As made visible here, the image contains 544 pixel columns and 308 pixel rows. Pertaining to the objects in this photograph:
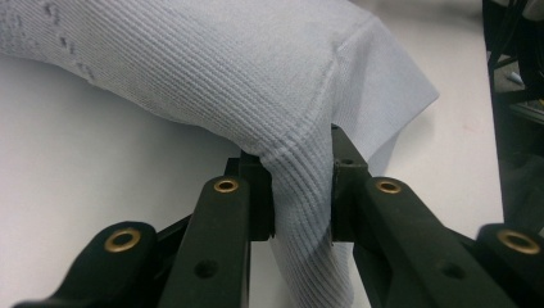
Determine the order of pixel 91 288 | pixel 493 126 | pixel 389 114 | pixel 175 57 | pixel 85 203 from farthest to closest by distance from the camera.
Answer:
pixel 493 126 > pixel 389 114 > pixel 85 203 > pixel 175 57 > pixel 91 288

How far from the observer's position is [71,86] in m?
0.158

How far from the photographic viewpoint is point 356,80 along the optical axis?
0.133 meters

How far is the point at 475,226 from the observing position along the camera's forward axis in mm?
138

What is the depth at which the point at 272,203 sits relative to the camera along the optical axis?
8.7 centimetres

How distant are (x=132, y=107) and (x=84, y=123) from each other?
25mm

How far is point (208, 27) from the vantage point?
0.076 m

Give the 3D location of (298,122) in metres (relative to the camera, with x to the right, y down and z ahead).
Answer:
(0.008, -0.009, 0.080)

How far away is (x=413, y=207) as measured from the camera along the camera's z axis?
67 millimetres

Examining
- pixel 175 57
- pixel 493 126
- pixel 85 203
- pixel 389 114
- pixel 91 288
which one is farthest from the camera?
pixel 493 126

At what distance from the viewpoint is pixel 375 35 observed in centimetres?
14.5

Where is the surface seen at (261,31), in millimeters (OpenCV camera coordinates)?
(-3, -38, 85)

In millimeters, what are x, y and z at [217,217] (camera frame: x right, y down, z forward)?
(-13, 15, 64)

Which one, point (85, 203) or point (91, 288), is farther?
point (85, 203)

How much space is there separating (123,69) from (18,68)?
0.435 ft

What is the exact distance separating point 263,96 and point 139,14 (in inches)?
1.52

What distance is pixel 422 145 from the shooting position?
0.531 ft

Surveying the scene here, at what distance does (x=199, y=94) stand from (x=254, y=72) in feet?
0.054

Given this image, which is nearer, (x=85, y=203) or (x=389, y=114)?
(x=85, y=203)

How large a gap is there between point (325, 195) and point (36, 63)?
18.7 centimetres

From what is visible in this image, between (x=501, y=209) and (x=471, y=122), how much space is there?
5.9 cm

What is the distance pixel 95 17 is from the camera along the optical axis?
0.249 feet

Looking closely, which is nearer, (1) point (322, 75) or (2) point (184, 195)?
(1) point (322, 75)
